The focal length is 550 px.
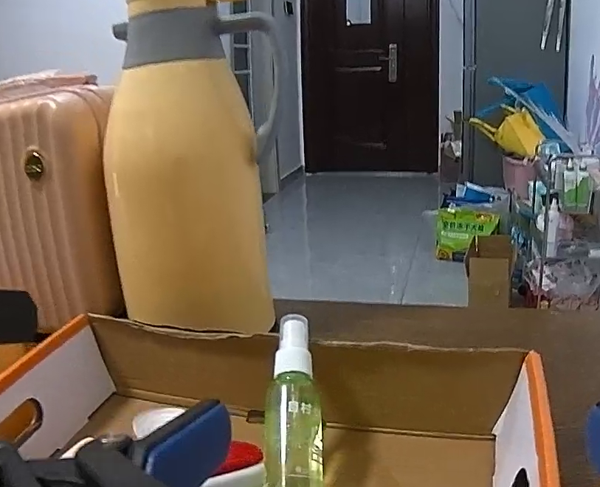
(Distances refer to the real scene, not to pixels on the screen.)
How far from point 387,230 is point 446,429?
10.077ft

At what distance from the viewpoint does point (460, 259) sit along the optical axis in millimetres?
2590

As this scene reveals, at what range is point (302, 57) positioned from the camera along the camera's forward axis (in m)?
4.62

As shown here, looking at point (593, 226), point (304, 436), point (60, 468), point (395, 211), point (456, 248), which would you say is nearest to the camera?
point (60, 468)

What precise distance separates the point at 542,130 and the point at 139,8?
7.394 feet

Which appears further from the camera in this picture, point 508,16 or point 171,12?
point 508,16

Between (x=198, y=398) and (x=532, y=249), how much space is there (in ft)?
6.33

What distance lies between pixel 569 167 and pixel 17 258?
1.69 metres

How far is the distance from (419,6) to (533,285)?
3.08 metres

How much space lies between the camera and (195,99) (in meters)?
0.43

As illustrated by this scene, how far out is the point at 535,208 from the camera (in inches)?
81.79

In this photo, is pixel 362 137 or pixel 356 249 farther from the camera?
pixel 362 137

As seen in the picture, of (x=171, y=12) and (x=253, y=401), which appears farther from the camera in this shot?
(x=171, y=12)

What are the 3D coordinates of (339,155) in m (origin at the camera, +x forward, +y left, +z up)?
(4.760, -0.335, 0.768)

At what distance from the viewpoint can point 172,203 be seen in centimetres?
43.5

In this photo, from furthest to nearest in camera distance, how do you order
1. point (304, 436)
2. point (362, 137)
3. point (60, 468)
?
1. point (362, 137)
2. point (304, 436)
3. point (60, 468)

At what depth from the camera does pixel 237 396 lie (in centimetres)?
38.1

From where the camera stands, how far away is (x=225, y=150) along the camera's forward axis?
0.44m

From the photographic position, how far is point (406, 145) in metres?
4.57

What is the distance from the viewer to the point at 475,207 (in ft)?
8.66

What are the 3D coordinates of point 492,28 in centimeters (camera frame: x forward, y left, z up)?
(258.7, -95.6, 114.1)

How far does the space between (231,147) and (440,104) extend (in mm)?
4266

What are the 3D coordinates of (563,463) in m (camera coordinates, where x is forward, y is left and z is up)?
(0.298, -0.162, -0.140)
